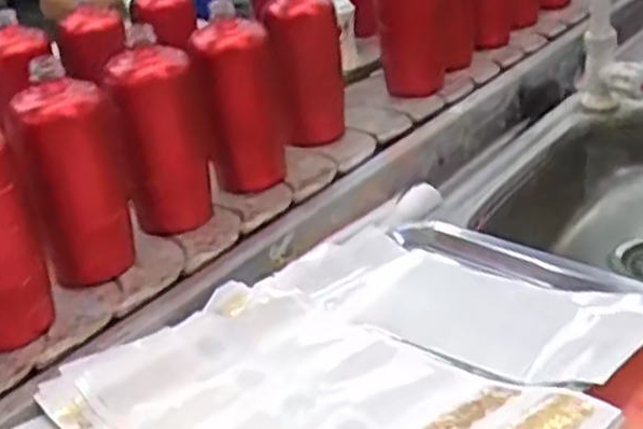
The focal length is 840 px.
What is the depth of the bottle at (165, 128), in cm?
78.9
